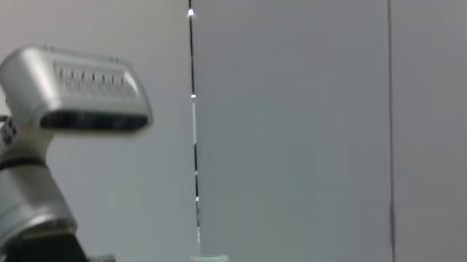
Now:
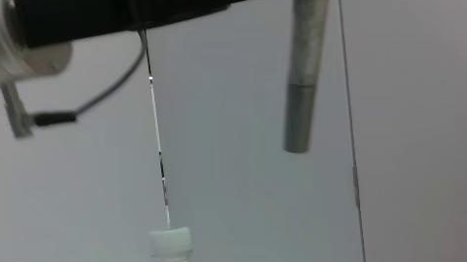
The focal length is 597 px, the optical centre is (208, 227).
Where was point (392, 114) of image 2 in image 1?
[433, 157]
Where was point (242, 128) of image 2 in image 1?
[281, 158]
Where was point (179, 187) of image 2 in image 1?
[212, 210]
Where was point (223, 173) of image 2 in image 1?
[257, 200]
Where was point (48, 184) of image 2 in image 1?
[86, 198]
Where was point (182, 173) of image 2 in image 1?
[216, 197]
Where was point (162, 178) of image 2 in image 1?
[196, 200]
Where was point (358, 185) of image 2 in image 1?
[394, 224]
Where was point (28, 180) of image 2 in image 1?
[67, 192]
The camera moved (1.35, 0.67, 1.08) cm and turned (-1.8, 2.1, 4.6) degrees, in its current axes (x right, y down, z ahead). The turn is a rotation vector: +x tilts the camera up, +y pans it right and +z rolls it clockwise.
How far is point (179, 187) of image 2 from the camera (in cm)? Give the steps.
Same point in image 1: (212, 210)
Lens distortion: small
With the camera's turn undone = (212, 210) rotated by (1.8, -2.1, -4.6) degrees = (188, 192)
Shift in x = 188 − 179 = 9 px, too small to triangulate
Depth by eye ≈ 95.3 cm
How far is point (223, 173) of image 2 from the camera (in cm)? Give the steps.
Same point in image 1: (257, 200)
Lens distortion: small
With the camera's turn undone = (257, 200) rotated by (1.8, -2.1, -4.6) degrees = (232, 178)
Shift in x = 232 − 223 = 9 px, too small to triangulate
Depth by eye ≈ 85.7 cm
